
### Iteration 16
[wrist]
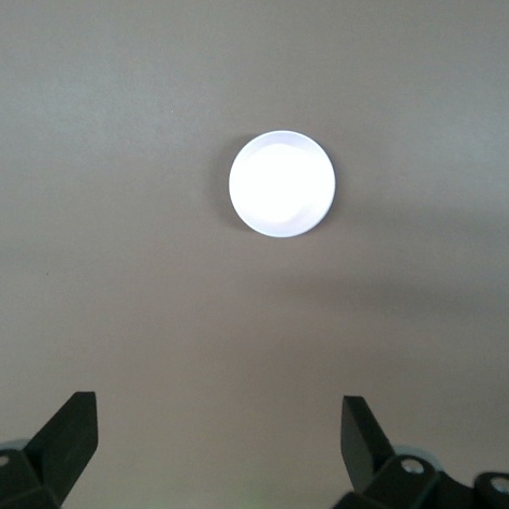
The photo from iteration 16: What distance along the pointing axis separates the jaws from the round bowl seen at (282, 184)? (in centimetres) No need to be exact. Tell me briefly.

36 centimetres in the pointing direction.

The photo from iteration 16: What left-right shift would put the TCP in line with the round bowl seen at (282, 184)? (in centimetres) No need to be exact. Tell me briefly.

About 5 centimetres to the right, I think.


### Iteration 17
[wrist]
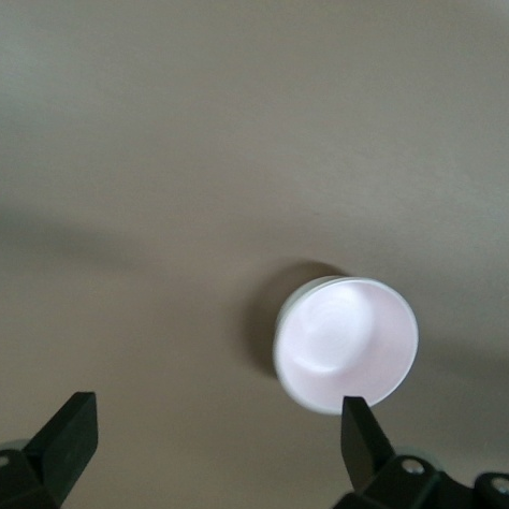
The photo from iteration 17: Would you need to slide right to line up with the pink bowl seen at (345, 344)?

yes

